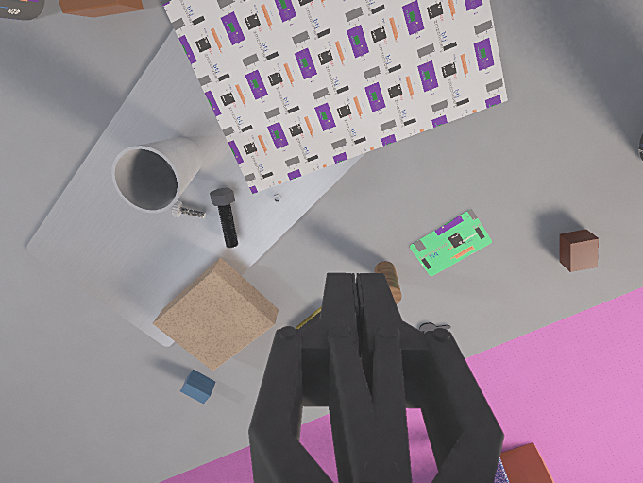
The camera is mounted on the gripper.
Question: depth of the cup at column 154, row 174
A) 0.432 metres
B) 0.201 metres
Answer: A) 0.432 metres

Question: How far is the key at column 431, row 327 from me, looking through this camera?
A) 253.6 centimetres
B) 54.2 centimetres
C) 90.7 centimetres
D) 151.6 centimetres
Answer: B) 54.2 centimetres

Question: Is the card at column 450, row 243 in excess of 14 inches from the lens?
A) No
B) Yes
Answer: B) Yes

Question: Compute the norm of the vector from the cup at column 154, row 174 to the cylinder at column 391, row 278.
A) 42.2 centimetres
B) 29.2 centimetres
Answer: B) 29.2 centimetres

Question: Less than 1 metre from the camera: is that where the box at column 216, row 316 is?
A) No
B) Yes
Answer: B) Yes

